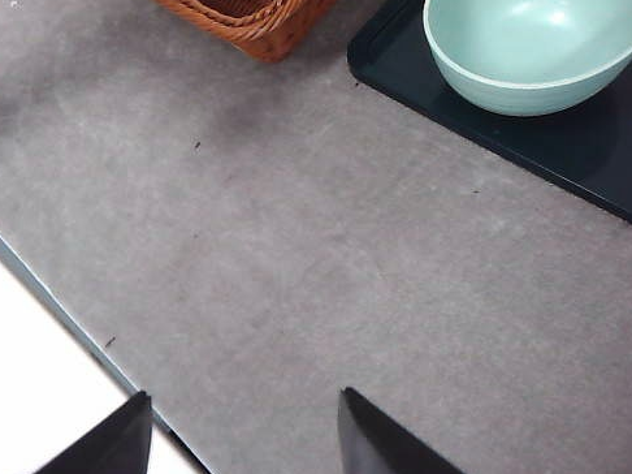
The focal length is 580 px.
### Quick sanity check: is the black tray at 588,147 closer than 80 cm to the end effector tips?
yes

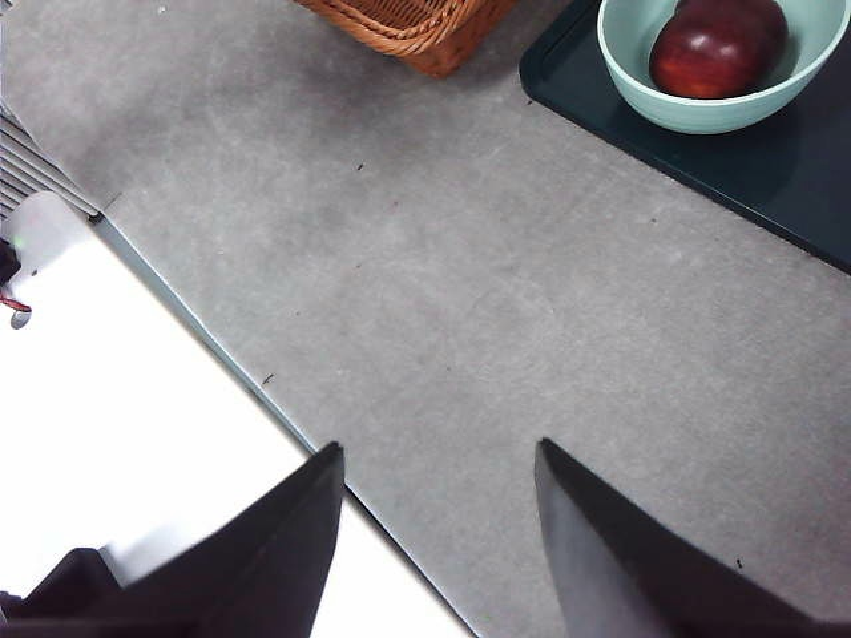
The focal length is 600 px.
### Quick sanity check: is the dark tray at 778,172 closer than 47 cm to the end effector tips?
yes

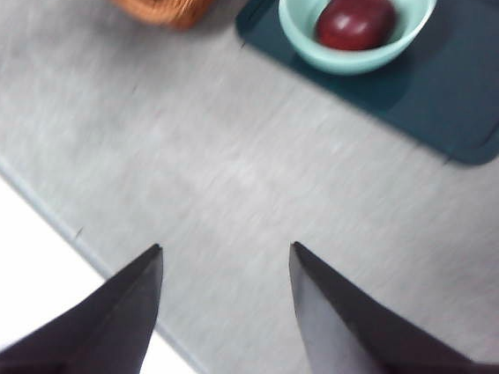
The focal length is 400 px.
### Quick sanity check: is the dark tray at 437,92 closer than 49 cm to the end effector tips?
yes

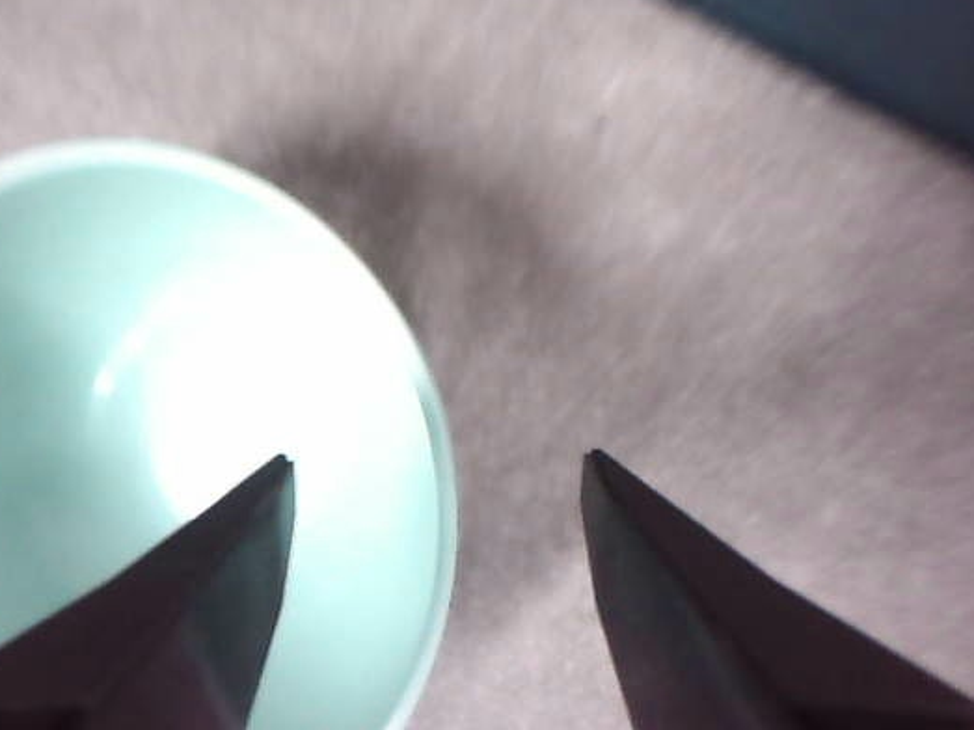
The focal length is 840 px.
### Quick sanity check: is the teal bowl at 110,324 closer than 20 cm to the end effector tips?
yes

